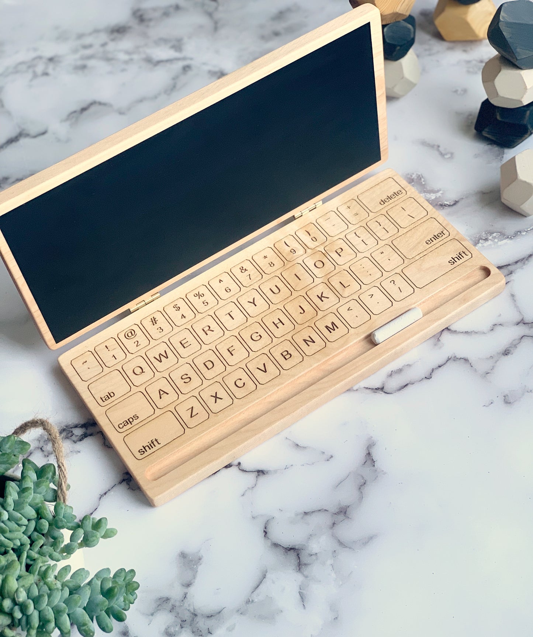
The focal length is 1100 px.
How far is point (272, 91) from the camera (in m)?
0.67
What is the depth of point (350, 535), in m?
0.65
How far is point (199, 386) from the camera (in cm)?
68.6
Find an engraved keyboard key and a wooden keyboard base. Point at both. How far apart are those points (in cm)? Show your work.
Engraved keyboard key: pixel (436, 263), depth: about 72.3 cm
Wooden keyboard base: pixel (222, 322), depth: about 70.8 cm
Offset across the image: about 14.6 cm
Depth offset = 72.3 - 70.8 = 1.5 cm
Total distance = sqrt(offset across the image^2 + depth offset^2) = sqrt(14.6^2 + 1.5^2) = 14.7 cm
